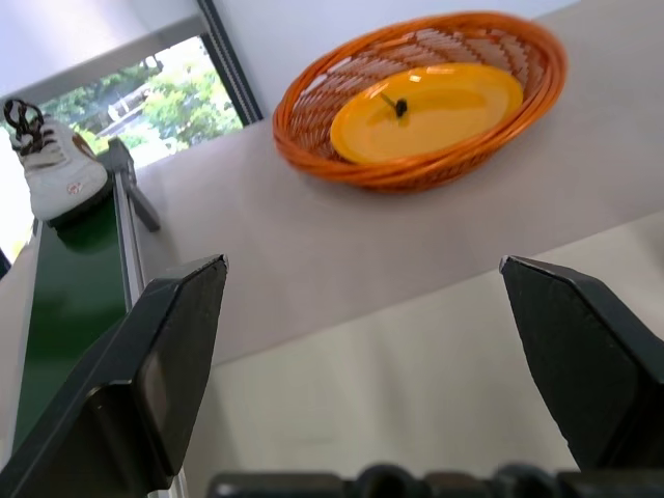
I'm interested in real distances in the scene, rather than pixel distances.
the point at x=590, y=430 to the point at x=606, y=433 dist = 0.4 centimetres
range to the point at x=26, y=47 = 62.2 centimetres
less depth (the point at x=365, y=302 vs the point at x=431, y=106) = the point at x=365, y=302
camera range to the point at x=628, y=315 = 6.7 centimetres
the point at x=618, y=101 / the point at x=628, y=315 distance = 41.7 centimetres
